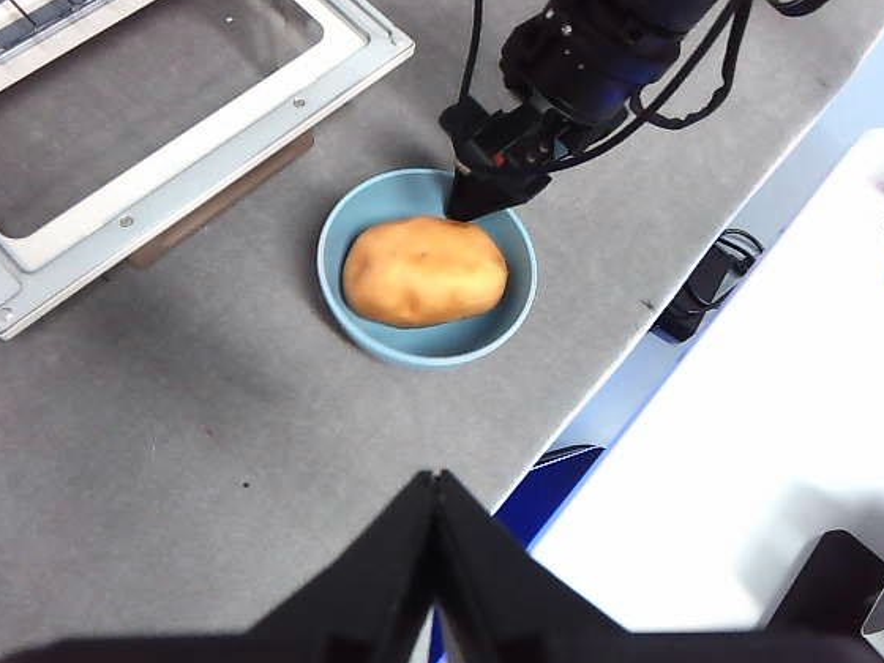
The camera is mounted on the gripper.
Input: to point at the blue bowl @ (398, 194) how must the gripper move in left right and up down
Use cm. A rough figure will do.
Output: You'd go 2 cm to the left and 1 cm up.
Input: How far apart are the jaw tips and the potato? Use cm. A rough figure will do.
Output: The potato is 28 cm away.
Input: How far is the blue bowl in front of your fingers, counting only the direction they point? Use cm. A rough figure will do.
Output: Roughly 32 cm ahead of the tips.
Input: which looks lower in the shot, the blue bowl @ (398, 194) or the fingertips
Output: The fingertips are lower in the shot.
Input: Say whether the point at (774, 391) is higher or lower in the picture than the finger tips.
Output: In the picture, the point at (774, 391) appears higher than the finger tips.
